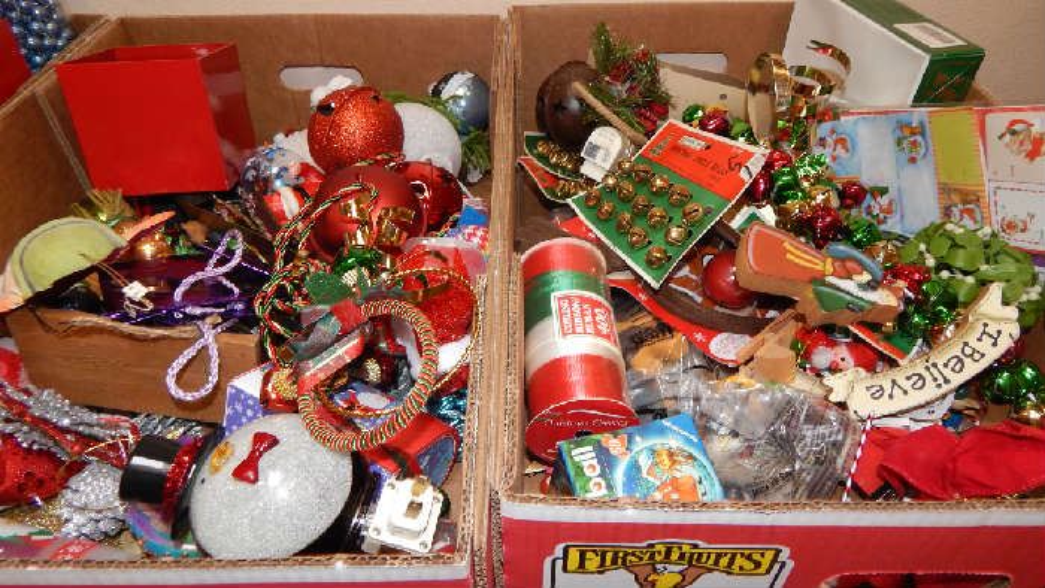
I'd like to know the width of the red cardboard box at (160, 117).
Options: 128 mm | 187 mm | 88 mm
128 mm
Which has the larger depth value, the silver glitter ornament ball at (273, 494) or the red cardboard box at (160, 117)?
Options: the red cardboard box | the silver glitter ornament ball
the red cardboard box
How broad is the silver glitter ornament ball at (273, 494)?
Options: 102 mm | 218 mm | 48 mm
102 mm
